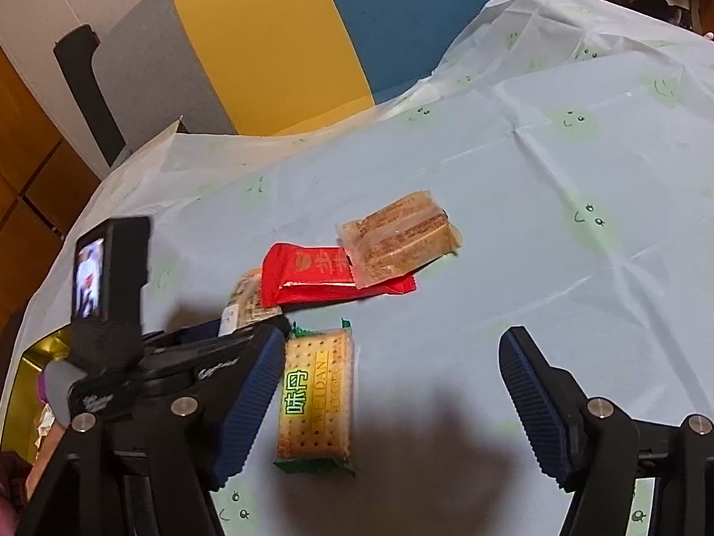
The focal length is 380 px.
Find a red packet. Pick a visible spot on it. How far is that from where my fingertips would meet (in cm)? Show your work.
Where the fingertips would meet: pixel (394, 332), depth ≈ 12.9 cm
Red packet: pixel (328, 274), depth ≈ 28.0 cm
Ahead = object depth − fingertip depth = 28.0 − 12.9 = 15.1 cm
Right of the fingertips ≈ -4.9 cm
Down from the fingertips ≈ -0.2 cm
Distance = √(ahead² + right² + down²) = √(15.1² + (-4.9)² + (-0.2)²) = 15.9 cm
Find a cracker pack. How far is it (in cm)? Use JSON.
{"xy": [318, 399], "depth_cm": 22.0}
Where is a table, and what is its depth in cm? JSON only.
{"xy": [608, 183], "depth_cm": 26.9}
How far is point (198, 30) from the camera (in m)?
0.778
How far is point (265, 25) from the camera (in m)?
0.788
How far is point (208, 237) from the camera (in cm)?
40.2
